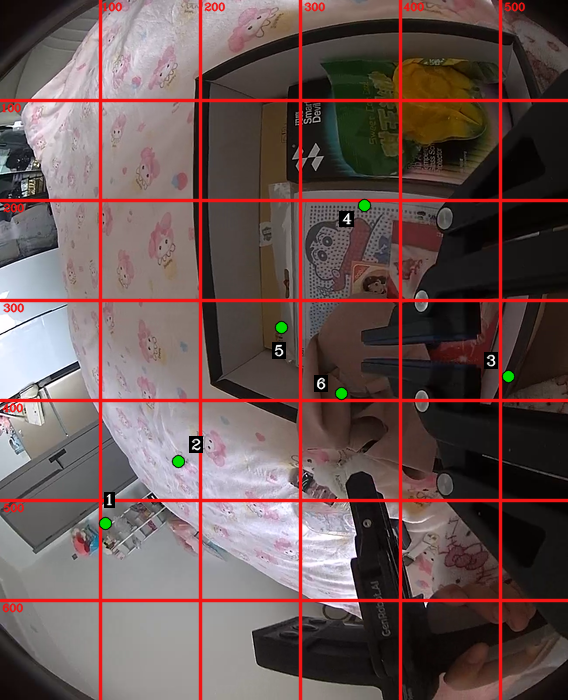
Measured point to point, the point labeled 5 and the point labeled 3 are 20.7 centimeters apart.
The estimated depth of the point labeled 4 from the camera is 17.5 centimeters.
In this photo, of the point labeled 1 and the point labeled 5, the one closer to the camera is the point labeled 5.
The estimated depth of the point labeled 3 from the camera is 12.2 centimeters.
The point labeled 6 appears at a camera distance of 19.8 centimeters.
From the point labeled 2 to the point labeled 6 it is 60.7 centimeters.
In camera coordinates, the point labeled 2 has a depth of 62.2 centimeters.
